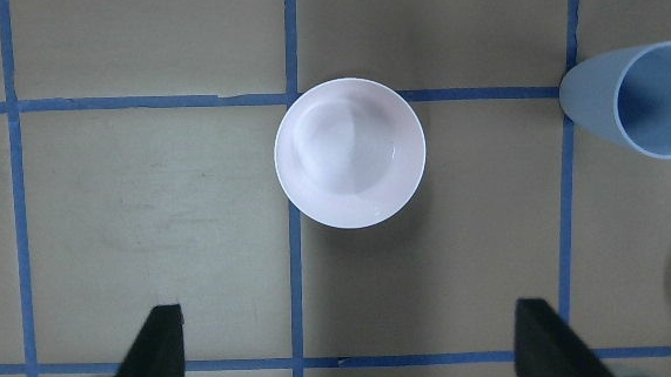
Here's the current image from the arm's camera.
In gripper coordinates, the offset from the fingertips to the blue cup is 19.5 cm to the right, 5.0 cm up and 23.1 cm forward.
